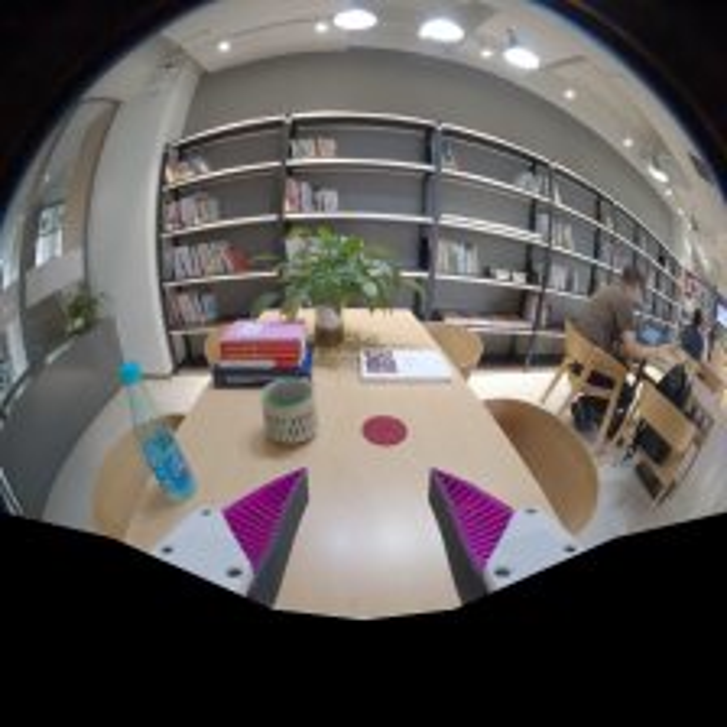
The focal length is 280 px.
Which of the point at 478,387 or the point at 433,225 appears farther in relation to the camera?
the point at 478,387

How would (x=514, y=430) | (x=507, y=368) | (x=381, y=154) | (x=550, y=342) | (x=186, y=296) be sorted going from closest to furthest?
(x=514, y=430)
(x=381, y=154)
(x=186, y=296)
(x=507, y=368)
(x=550, y=342)

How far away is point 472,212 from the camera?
2003mm

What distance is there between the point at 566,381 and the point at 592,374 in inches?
40.36

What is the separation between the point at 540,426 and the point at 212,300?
2.424 metres

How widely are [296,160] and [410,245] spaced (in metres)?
1.124

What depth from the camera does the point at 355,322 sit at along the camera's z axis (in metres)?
1.133

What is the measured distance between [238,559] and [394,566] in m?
0.297

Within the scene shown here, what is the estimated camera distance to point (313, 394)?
48.4 centimetres

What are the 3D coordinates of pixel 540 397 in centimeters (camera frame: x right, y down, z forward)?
(143.3, 28.5, 198.5)

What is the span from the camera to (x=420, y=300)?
2.257 m

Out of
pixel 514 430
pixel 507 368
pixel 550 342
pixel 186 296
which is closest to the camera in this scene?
pixel 514 430

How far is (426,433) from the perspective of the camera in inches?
21.01

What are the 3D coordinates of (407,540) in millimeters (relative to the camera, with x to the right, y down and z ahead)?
(57, 238, 323)

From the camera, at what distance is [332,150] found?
162.4 cm

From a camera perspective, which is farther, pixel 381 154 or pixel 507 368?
pixel 507 368

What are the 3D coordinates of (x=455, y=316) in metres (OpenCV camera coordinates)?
(0.739, -0.374, 2.201)

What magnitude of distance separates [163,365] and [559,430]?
268.4 centimetres

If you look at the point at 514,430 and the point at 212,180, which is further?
the point at 212,180

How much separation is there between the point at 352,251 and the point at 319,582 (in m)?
0.792

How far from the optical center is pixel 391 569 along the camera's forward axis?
28.2 cm

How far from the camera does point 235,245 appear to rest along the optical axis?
1.997 meters

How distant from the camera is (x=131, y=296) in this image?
1.718 metres
